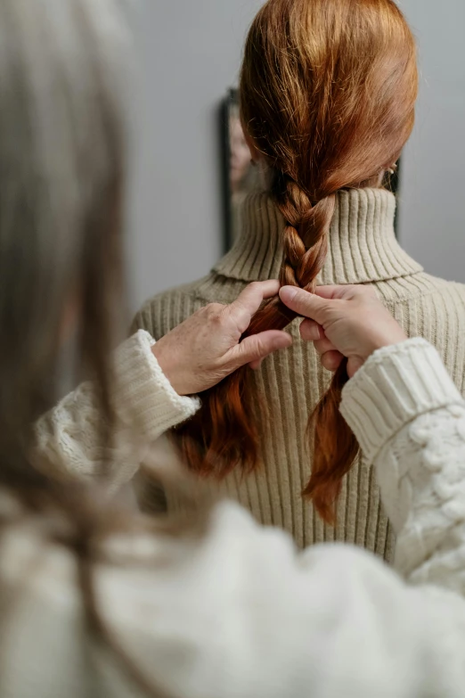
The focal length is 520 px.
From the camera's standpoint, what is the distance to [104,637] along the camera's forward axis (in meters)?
0.26

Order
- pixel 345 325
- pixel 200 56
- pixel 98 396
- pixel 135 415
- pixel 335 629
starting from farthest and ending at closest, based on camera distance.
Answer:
1. pixel 200 56
2. pixel 345 325
3. pixel 135 415
4. pixel 98 396
5. pixel 335 629

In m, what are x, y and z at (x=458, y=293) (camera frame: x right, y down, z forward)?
(0.29, -0.07, 0.67)

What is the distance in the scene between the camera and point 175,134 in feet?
4.32

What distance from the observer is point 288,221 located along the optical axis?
2.03 feet

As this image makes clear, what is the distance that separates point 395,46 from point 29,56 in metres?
0.50

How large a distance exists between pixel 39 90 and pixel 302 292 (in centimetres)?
38

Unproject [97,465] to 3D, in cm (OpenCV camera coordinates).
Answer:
(-11, 10, 43)

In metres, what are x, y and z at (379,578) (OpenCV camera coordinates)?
(0.09, 0.14, 0.31)

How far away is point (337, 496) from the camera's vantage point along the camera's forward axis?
0.70 m

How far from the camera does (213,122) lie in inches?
51.5

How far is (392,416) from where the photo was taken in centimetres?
46

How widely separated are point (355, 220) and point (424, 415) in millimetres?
296

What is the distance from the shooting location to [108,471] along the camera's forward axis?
354 mm

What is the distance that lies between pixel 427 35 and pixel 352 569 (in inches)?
49.5

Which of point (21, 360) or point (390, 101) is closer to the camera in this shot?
point (21, 360)

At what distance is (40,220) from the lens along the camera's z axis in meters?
0.28

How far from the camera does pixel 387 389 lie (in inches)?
18.4

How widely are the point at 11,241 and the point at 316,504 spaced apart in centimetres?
53

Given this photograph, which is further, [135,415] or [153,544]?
[135,415]

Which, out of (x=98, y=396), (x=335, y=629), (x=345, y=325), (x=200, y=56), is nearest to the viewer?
(x=335, y=629)

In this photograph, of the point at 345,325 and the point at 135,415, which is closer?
the point at 135,415

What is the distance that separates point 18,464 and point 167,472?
0.17 meters
